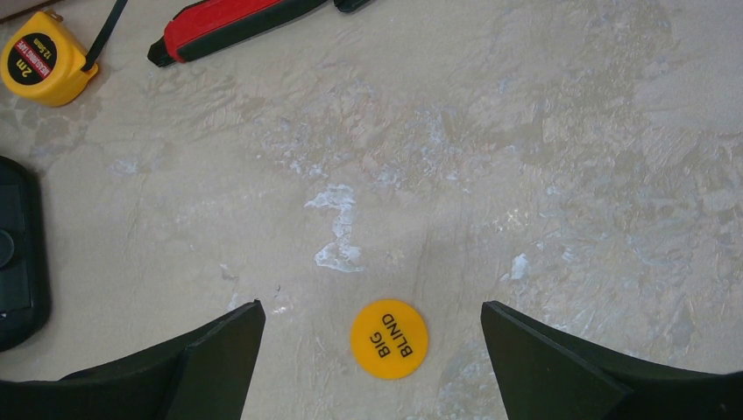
### Compared to 6.3 cm, is the yellow disc at <388, 330> wider? Reply YES or NO.
NO

### What's the distance from my viewpoint to the yellow disc at <388, 330>? Measure in cm. Number only.
23.9

### What is the depth value of the yellow tape measure at <50, 67>? Measure in cm. Number only.
26.9

